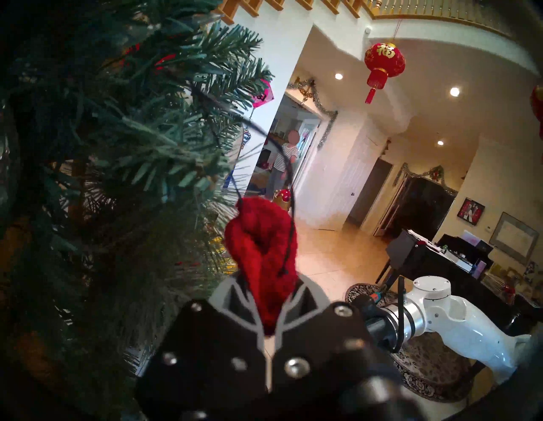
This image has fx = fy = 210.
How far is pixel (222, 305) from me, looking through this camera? ~0.08 m
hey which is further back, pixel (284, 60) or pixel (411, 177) Pixel (411, 177)
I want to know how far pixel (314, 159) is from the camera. ~4.01 m
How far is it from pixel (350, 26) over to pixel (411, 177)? ~3.62 m
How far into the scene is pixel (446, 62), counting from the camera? ~1.60 m
